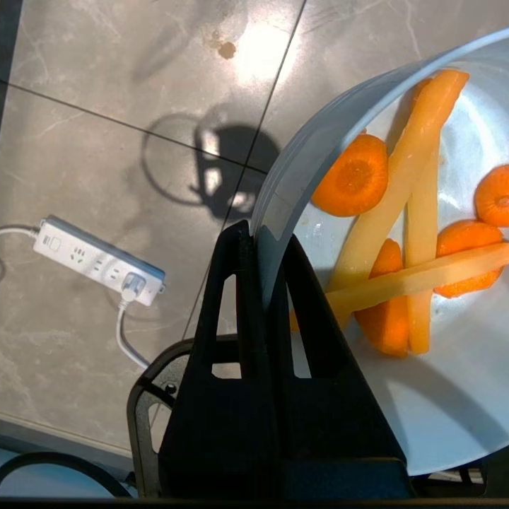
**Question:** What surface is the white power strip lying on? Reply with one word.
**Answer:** Floor

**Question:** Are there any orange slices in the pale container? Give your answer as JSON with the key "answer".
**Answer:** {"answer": "yes"}

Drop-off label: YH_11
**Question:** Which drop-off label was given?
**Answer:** The drop-off label given is YH_11.

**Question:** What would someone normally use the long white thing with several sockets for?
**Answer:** Powering several electrical devices

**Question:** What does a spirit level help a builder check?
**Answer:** Whether a surface is level

**Question:** Looking at the picture, what's the actual width of the white power strip at pixel x=100, y=262 in cm? Digits only.
**Answer:** 6.4

